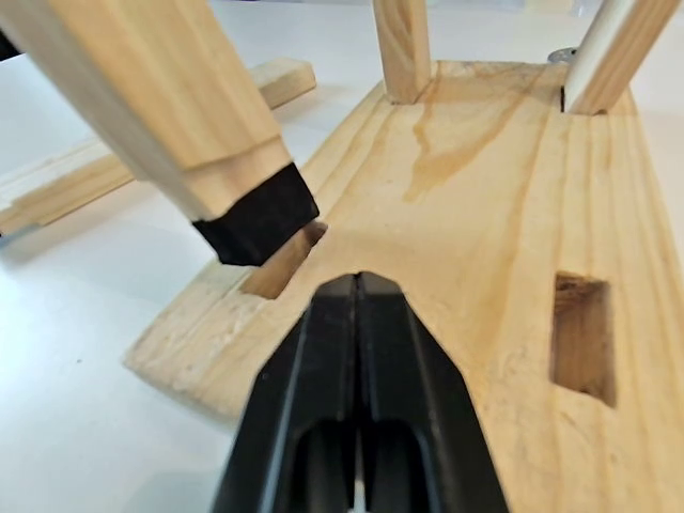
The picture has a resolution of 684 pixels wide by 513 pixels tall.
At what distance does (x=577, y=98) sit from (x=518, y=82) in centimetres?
4.2

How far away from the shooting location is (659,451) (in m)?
0.07

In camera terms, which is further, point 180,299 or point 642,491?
point 180,299

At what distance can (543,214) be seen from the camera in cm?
11.7

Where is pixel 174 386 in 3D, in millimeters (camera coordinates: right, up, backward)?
(-46, -31, -88)

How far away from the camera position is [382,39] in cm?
17.0

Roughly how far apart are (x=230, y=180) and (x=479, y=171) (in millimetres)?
101

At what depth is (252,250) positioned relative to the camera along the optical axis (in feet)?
0.31

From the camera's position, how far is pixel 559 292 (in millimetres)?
100

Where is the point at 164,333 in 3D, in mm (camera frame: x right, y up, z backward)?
(-55, -19, -98)

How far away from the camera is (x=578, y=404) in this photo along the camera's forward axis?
7.8 cm

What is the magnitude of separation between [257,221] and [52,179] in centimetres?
16.5

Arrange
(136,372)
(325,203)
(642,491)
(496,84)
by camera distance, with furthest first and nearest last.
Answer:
(496,84) → (325,203) → (136,372) → (642,491)

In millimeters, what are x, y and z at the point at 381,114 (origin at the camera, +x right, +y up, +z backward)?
(19, 88, -183)

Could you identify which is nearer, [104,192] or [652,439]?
[652,439]

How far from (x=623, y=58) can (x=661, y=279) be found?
0.10 m

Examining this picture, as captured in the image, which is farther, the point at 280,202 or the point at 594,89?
the point at 594,89

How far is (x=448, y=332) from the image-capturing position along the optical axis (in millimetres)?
91

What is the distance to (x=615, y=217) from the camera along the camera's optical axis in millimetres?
115

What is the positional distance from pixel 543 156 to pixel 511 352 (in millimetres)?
97

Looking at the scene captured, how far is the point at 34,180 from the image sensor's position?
182 millimetres

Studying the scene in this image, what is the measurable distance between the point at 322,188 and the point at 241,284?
0.190ft

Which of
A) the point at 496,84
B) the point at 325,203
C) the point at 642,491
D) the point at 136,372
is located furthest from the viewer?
the point at 496,84
